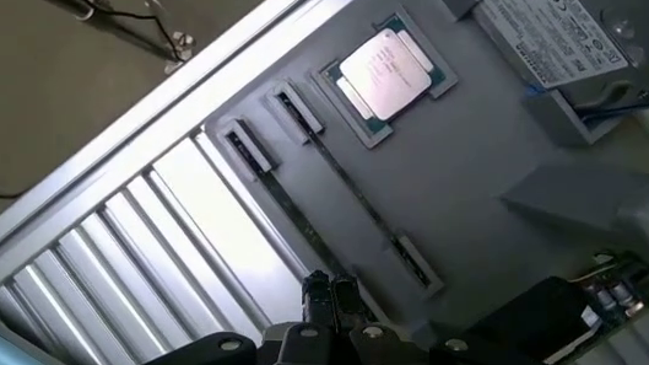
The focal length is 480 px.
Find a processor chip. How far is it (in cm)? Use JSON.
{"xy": [388, 76], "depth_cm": 27.5}
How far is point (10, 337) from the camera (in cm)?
27.8
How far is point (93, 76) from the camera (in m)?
1.207
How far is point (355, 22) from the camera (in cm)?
29.1
